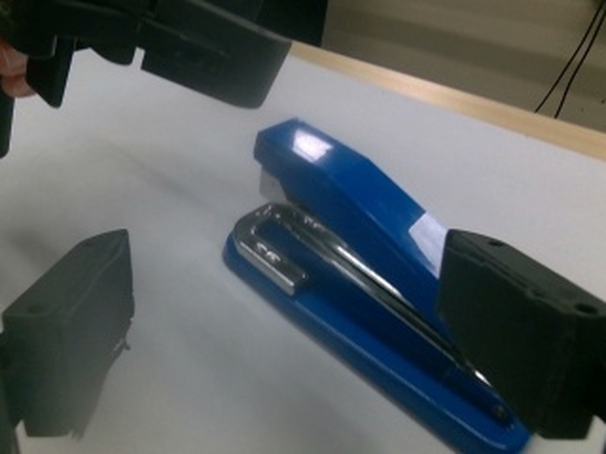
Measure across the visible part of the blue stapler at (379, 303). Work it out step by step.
Physical size ≈ 5.8 cm
Edges: (336, 354), (443, 229)
Apparent size = √((443 - 336)² + (354 - 229)²) = 165 px
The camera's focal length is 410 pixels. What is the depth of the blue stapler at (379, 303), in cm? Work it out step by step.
Distance from the camera = focal length · physical size / apparent size = 410 · 5.8 / 165 = 14.4 cm
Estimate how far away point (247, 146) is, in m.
0.276
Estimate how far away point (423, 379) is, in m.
0.135
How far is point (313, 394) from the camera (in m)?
0.142
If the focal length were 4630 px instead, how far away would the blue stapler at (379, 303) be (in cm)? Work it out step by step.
Distance from the camera = focal length · physical size / apparent size = 4630 · 5.8 / 165 = 162.8 cm
